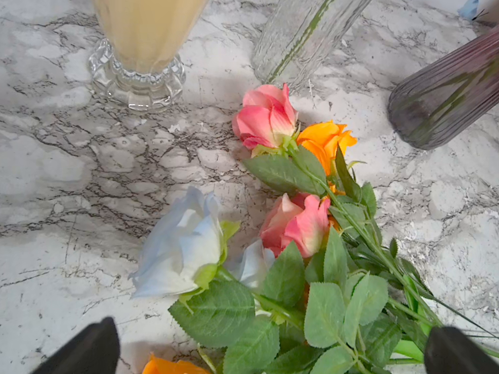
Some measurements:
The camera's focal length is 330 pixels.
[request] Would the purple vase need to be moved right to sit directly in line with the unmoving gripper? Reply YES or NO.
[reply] NO
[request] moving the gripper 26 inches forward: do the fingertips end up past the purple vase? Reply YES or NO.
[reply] YES
